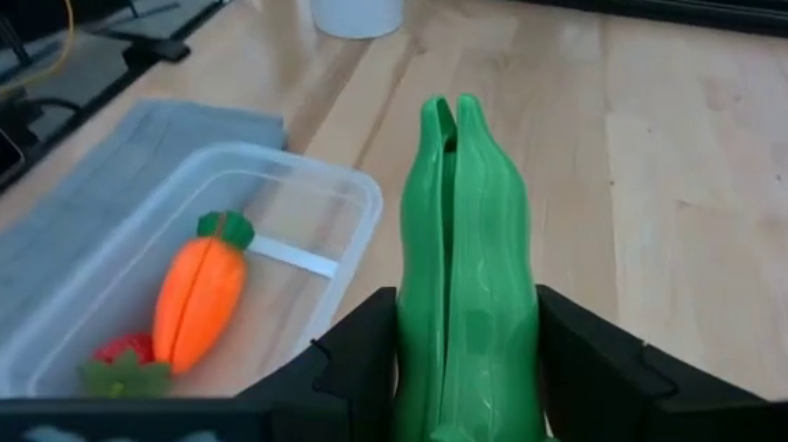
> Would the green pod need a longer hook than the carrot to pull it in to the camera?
No
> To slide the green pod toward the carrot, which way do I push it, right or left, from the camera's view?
Left
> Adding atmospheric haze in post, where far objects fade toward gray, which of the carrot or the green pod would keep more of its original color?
The green pod
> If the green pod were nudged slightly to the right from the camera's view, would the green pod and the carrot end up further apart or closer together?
Further apart
